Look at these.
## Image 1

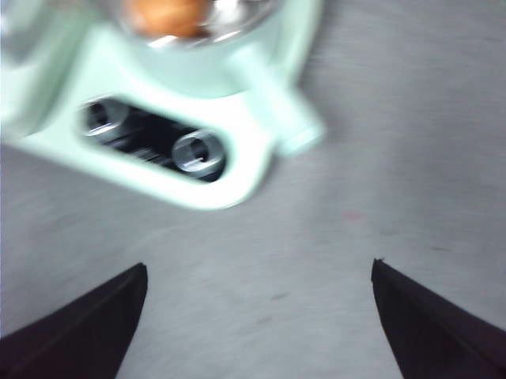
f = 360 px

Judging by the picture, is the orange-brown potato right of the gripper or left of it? Left.
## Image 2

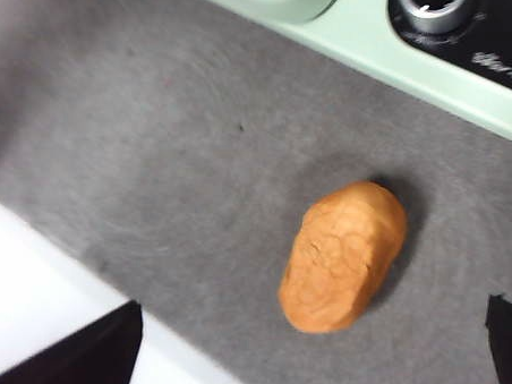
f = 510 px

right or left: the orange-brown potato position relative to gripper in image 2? Right.
